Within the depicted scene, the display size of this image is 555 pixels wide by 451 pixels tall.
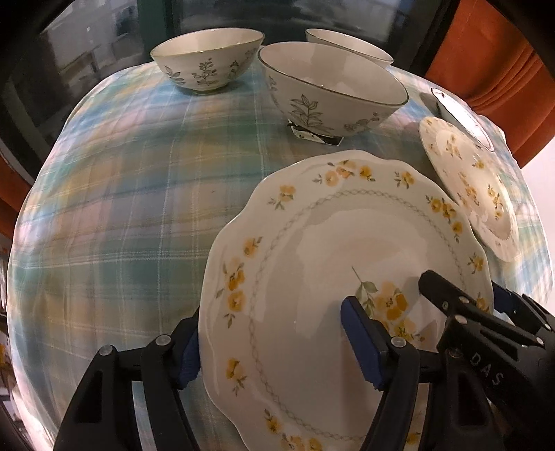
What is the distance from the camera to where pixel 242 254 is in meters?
0.108

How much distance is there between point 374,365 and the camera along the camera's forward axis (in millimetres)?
68

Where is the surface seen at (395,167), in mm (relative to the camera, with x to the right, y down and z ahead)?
(87, -56, 136)

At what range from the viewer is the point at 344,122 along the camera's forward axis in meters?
0.135

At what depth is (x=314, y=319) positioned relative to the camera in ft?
0.392

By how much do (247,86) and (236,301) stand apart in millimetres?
256

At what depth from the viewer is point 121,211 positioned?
0.457 feet

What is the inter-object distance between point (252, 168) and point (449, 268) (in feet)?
0.602

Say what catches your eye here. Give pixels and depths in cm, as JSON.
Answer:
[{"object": "dark coaster", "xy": [315, 137], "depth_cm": 18.0}, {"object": "blue-green plaid cloth", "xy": [121, 207], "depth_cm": 14.0}]

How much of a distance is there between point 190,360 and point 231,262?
51 millimetres

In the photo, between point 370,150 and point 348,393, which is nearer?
point 348,393

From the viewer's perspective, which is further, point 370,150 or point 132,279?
point 370,150

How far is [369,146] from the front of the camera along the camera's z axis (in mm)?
198

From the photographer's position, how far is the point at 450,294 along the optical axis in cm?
9.5

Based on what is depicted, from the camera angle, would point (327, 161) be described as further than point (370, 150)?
No

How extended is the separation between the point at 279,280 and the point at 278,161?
0.104m

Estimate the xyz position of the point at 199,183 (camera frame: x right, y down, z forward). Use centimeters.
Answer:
(-6.3, -4.6, 15.5)

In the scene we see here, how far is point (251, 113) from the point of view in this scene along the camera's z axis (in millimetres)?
194
